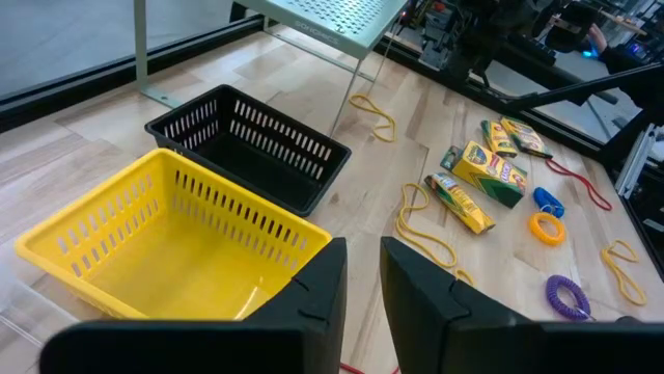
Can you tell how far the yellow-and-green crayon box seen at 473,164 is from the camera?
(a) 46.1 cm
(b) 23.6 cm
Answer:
a
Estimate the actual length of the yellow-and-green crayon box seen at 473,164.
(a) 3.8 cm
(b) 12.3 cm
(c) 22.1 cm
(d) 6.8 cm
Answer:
b
